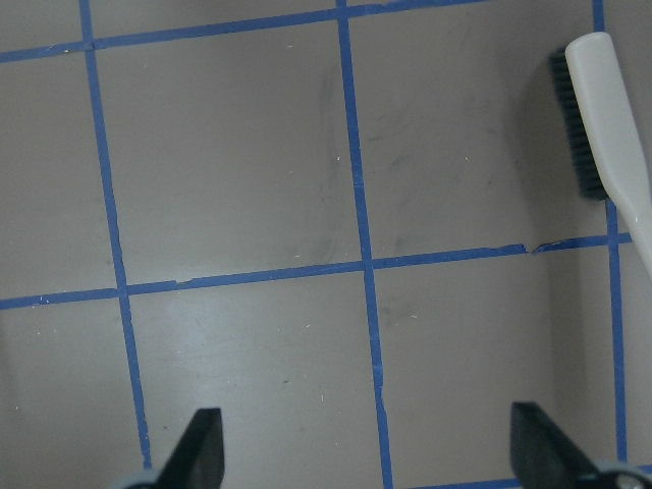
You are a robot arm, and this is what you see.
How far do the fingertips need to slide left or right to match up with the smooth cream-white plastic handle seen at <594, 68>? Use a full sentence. With respect to the gripper tips, the lateral displacement of the smooth cream-white plastic handle seen at <594, 68> is 8.2 in to the right.
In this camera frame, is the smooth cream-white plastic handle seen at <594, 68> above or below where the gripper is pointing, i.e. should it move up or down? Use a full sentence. To point straight at the smooth cream-white plastic handle seen at <594, 68>, the robot's hand shifts in its camera picture up.
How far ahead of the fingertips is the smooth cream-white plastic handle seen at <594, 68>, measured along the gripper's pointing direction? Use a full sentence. Along the gripper's pointing direction, the smooth cream-white plastic handle seen at <594, 68> lies ahead of the fingertips by 10.1 in.
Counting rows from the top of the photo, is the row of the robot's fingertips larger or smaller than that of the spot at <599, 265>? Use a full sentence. The row number is larger for the robot's fingertips.
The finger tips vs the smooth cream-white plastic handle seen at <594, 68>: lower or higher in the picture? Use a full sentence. The finger tips are lower in the picture.
